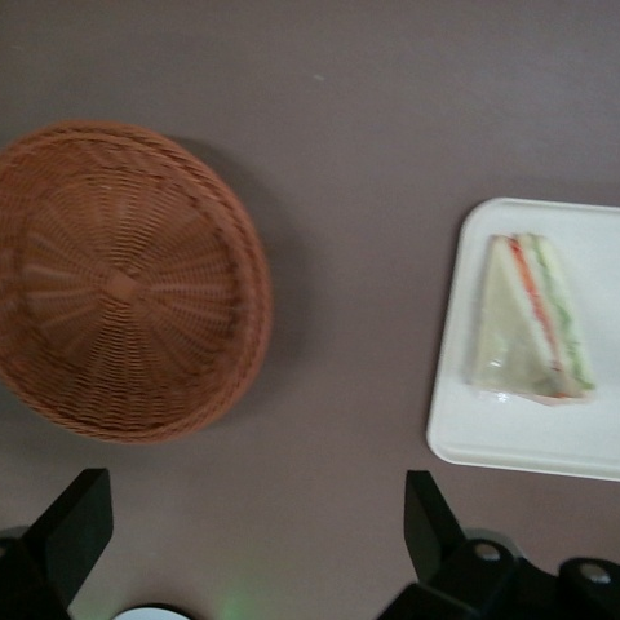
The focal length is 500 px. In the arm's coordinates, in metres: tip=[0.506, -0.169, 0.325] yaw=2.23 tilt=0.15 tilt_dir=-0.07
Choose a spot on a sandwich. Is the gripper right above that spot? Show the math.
Sandwich: pixel (532, 323)
Where the gripper would land: (318, 278)
Gap right in the picture ~ 0.198 m
Gap up in the picture ~ -0.038 m
Picture right, in the arm's axes = (cos(yaw), sin(yaw)) = (cos(2.23), sin(2.23)) = (-0.612, 0.790)
Picture up, in the arm's axes = (-sin(yaw), cos(yaw)) = (-0.790, -0.612)
Move = gap right * picture right + gap up * picture up = 0.198 * (-0.612, 0.790) + (-0.038) * (-0.790, -0.612) = (-0.091, 0.180) m
Goal = tip + move = (0.506, -0.169) + (-0.091, 0.180) = (0.415, 0.011) m
Distance to move = sqrt((-0.091)**2 + 0.180**2) = 0.202 m
Lined up (within 0.02 m)? 0.202 >= 0.02, so no
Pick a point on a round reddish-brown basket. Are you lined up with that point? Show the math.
Round reddish-brown basket: pixel (114, 277)
Where the gripper would land: (318, 278)
Gap right in the picture ~ -0.198 m
Gap up in the picture ~ 0.001 m
Picture right, in the arm's axes = (cos(yaw), sin(yaw)) = (cos(2.23), sin(2.23)) = (-0.612, 0.790)
Picture up, in the arm's axes = (-sin(yaw), cos(yaw)) = (-0.790, -0.612)
Move = gap right * picture right + gap up * picture up = -0.198 * (-0.612, 0.790) + 0.001 * (-0.790, -0.612) = (0.120, -0.157) m
Goal = tip + move = (0.506, -0.169) + (0.120, -0.157) = (0.626, -0.326) m
Distance to move = sqrt(0.120**2 + (-0.157)**2) = 0.198 m
Lined up (within 0.02 m)? 0.198 >= 0.02, so no
